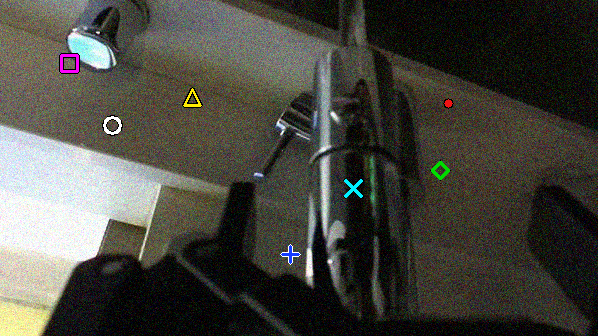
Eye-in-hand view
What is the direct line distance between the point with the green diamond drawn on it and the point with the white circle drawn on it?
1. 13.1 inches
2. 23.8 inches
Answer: 1.
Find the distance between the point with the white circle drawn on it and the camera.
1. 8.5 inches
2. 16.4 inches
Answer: 2.
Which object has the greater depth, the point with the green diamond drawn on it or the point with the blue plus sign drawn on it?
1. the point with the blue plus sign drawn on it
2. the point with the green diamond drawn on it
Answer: 2.
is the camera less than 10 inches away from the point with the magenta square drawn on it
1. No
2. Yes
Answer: 1.
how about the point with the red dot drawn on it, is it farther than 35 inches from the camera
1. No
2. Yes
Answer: 1.
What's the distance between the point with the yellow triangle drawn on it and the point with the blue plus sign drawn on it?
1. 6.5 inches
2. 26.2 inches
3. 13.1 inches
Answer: 1.
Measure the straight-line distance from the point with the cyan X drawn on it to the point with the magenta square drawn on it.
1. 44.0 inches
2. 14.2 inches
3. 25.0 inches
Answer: 2.
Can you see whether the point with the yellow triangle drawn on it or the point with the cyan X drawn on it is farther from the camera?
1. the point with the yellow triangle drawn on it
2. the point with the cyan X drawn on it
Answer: 1.
